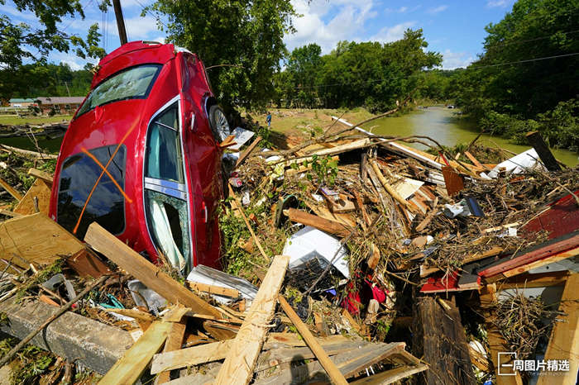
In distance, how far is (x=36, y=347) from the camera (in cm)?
215

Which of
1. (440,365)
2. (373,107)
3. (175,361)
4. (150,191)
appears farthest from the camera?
(373,107)

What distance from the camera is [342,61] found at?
39844mm

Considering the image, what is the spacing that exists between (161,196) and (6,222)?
123 centimetres

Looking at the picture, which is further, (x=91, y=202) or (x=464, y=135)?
(x=464, y=135)

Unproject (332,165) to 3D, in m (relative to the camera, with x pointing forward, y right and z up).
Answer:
(3.91, 0.71, 0.45)

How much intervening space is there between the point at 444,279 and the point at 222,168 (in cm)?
333

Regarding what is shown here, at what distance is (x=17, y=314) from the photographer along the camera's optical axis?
2.16 metres

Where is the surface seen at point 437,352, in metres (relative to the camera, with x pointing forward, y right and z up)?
(1.99, 1.26, -1.36)

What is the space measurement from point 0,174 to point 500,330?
7445 mm

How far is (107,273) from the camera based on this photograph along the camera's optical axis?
7.58 feet

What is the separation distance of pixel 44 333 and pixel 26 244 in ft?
2.71

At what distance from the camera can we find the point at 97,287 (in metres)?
2.24

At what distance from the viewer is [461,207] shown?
332 centimetres

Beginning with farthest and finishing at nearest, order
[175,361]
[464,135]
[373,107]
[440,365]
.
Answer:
[373,107]
[464,135]
[440,365]
[175,361]

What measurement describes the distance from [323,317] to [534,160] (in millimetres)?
5063

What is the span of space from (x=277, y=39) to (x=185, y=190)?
832 cm

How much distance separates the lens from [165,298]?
2.04 meters

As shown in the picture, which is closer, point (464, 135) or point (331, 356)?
point (331, 356)

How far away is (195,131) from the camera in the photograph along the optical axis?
3057 mm

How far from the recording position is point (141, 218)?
2.25 metres

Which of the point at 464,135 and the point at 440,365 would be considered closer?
the point at 440,365

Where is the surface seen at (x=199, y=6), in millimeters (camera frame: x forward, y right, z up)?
(7391, -2845, 5912)
